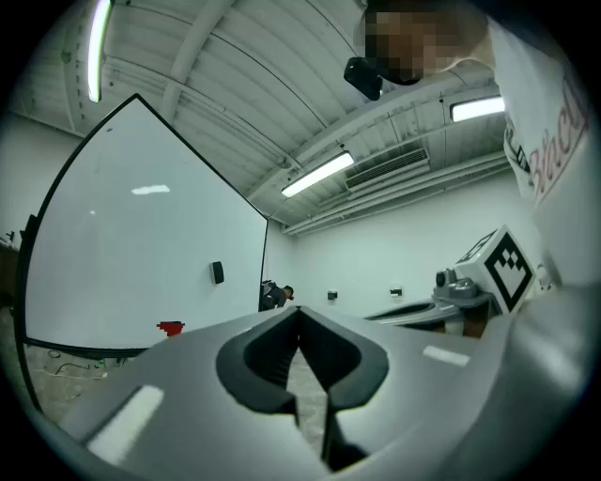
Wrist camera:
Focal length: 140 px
Looking at pixel (x=183, y=145) and pixel (x=277, y=142), the camera sits closer to pixel (x=183, y=145).
The actual distance between pixel (x=317, y=206) and pixel (x=194, y=324) is close to 2.64 m.
In this image, the depth of pixel (x=355, y=300) is roughly 2.09 m.
Between pixel (x=317, y=206) and pixel (x=381, y=241), the object deeper in the scene is pixel (x=317, y=206).
The camera depth at pixel (x=194, y=324) is 0.46 m.
The camera sees pixel (x=397, y=289) at a depth of 1.70 m.
The straight-line distance between pixel (x=355, y=300) and pixel (x=183, y=145) is 2.56 m.
